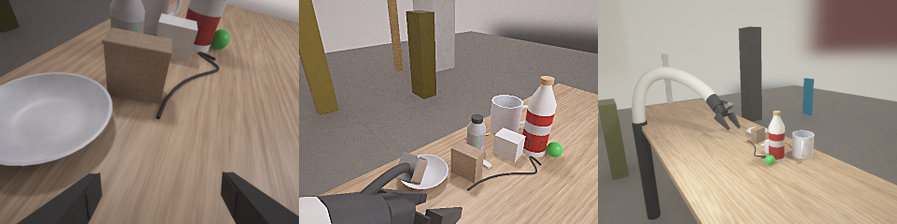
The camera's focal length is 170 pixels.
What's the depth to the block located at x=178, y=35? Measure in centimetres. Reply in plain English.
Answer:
Looks like 27.4 centimetres.
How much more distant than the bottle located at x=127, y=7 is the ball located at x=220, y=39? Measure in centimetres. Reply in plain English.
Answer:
It's 10.9 centimetres farther away.
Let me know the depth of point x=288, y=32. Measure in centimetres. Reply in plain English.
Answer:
About 55.1 centimetres from the camera.
